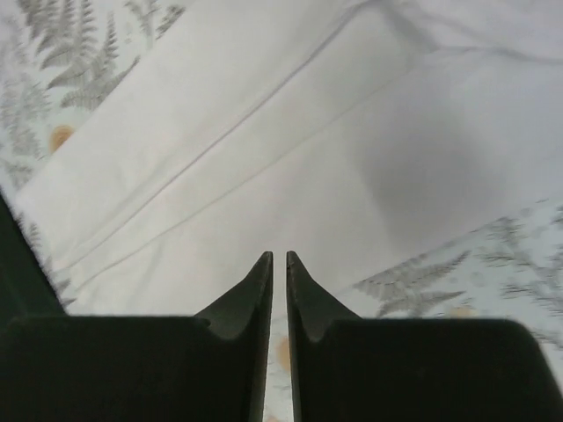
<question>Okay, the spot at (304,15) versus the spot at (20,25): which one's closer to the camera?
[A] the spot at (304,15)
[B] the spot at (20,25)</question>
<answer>A</answer>
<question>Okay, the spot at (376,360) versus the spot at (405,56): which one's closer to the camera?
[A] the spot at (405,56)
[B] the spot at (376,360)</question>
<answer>B</answer>
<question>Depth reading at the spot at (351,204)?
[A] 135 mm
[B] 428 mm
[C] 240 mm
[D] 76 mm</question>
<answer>C</answer>
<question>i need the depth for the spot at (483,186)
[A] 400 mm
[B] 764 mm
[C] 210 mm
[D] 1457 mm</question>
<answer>C</answer>
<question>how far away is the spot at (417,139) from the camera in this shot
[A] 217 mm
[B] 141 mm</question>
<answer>A</answer>
